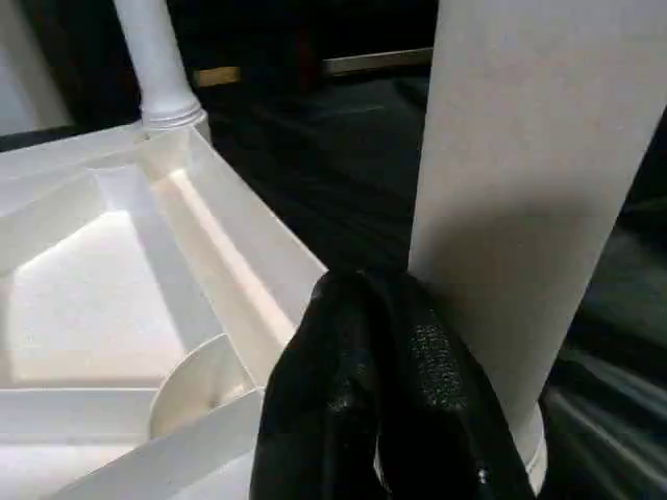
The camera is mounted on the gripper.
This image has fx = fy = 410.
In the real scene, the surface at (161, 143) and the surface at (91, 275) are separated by 4 inches, point to point.
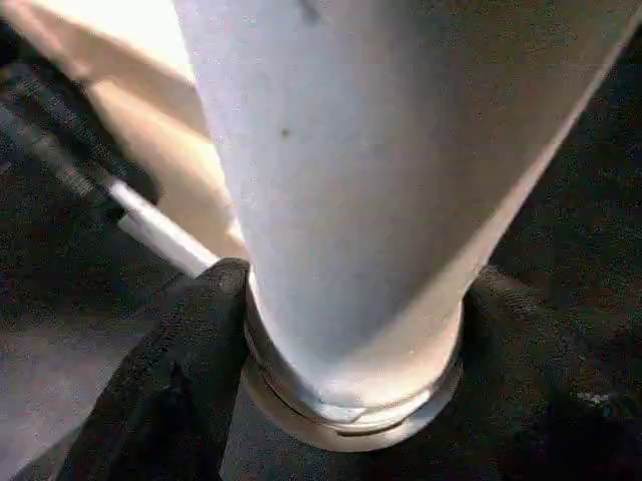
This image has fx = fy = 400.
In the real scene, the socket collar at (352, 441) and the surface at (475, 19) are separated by 3 inches, point to point.
